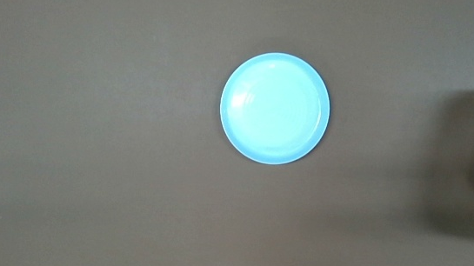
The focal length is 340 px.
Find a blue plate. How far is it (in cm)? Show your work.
Pixel: (275, 105)
Edge pixels: (275, 53), (275, 163)
Apparent span = 163 - 53 = 110 px
True span ≈ 18.5 cm
Depth = focal length · true span / apparent span = 340 · 18.5 / 110 = 57.2 cm
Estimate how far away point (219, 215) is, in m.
0.625
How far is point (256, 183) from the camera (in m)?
0.611
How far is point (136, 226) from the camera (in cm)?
63.9
